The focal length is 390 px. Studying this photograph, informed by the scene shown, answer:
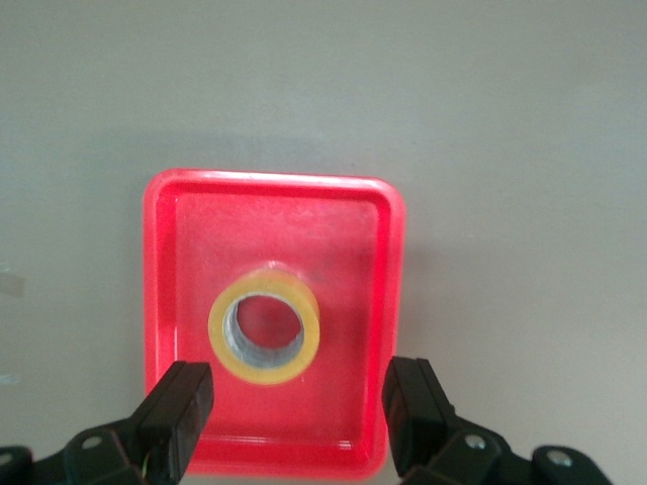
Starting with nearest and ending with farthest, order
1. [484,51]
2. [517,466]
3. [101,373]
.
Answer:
[517,466]
[484,51]
[101,373]

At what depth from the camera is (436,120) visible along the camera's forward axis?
1.343ft

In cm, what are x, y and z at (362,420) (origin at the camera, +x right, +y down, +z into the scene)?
(4.2, 20.4, 45.0)

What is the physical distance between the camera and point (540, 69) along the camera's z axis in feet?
1.321

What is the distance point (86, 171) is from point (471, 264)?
43.0 cm

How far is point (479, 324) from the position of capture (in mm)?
437

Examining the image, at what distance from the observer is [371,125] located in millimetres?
411

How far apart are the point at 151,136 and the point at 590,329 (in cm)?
52.9

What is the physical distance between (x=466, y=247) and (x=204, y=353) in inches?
12.40

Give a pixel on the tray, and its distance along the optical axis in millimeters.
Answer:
(384,302), 410 millimeters

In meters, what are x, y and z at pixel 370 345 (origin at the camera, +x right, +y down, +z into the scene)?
(0.050, 0.114, 0.440)

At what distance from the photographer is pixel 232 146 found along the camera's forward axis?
41.4 cm

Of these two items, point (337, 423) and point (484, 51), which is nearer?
point (484, 51)

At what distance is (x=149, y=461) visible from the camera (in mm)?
142

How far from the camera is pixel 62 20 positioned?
399 millimetres

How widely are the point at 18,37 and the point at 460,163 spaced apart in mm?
478

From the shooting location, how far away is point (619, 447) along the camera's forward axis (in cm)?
45.4
